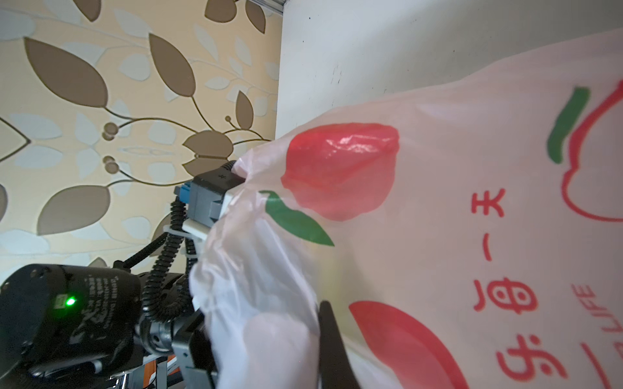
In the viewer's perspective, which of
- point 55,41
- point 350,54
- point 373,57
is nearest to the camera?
point 373,57

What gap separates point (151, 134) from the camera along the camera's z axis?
0.618 m

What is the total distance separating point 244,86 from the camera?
0.728 metres

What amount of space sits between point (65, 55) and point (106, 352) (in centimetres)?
67.5

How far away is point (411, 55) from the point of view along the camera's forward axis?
28.8cm

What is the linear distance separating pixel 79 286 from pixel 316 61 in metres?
0.497

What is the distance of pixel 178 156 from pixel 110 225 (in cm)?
25.1

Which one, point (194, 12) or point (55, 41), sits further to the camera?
point (194, 12)

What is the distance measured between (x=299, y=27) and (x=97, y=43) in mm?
493

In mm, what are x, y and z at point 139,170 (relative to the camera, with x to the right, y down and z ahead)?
(-496, -56, 618)

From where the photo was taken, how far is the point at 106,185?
58.7 cm

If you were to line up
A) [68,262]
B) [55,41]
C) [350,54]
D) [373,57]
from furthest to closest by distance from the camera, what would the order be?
[68,262] → [55,41] → [350,54] → [373,57]

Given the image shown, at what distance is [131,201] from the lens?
0.621m

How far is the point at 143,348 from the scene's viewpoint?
19.5cm

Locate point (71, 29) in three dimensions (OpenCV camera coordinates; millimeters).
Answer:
(-560, -348, 503)

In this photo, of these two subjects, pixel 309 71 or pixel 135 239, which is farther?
pixel 135 239

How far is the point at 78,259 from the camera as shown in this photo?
58.3cm

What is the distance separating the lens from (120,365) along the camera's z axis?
0.623 feet

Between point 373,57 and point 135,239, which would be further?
point 135,239

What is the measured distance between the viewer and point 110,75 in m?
0.550

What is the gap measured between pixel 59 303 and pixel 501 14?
41.8cm

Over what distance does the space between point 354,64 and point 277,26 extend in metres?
0.533

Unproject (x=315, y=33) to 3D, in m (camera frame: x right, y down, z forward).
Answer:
(0.003, -0.323, 0.476)
